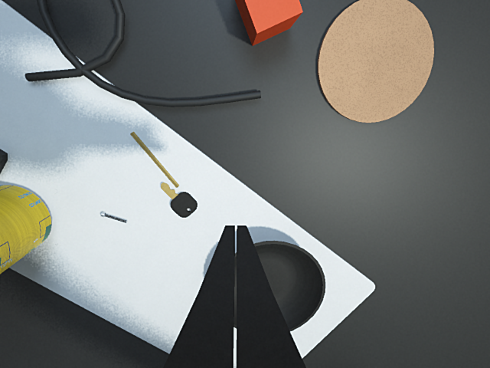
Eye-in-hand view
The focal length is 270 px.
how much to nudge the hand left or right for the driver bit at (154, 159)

Left: 0.076 m

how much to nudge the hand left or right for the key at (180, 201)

Left: 0.055 m

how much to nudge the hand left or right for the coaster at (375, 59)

Right: 0.123 m

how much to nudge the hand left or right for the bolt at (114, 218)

Left: 0.120 m

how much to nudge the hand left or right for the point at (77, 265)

Left: 0.166 m

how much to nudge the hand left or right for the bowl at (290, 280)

Right: 0.058 m

